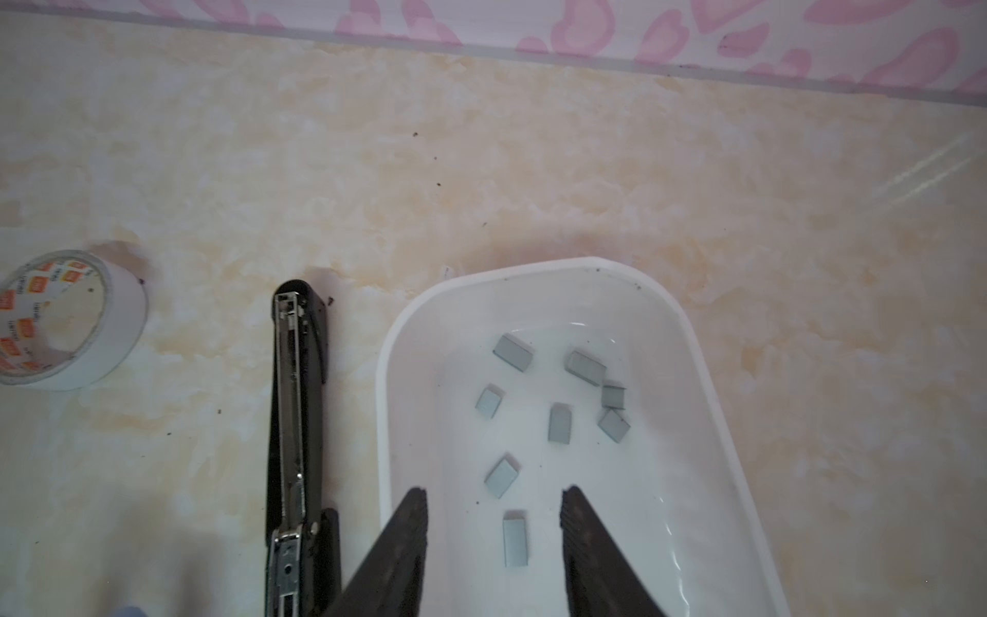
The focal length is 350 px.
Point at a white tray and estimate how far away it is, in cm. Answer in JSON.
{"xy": [663, 483], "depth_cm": 20.8}
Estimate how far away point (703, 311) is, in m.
0.248
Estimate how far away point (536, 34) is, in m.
0.343
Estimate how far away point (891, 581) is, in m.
0.196
